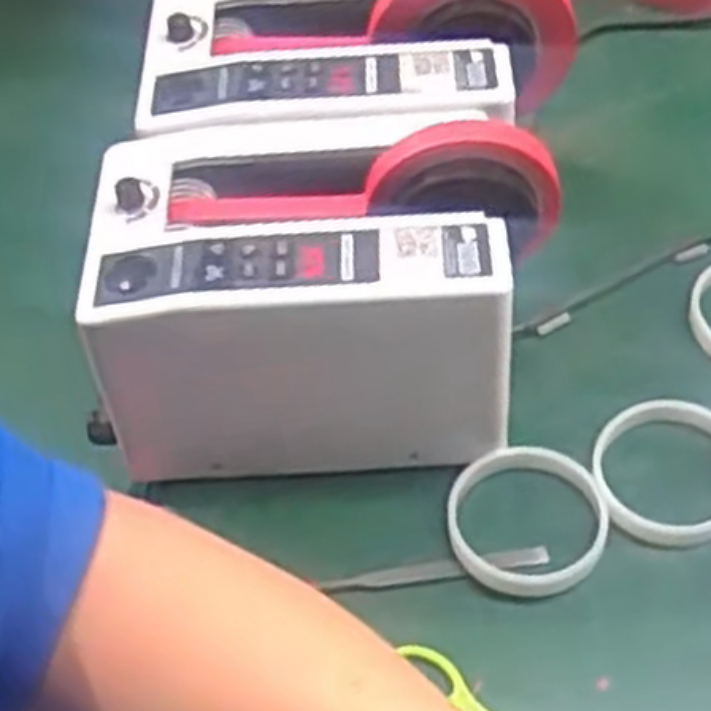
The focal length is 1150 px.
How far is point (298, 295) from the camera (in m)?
0.55
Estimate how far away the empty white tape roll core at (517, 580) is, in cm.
61.1
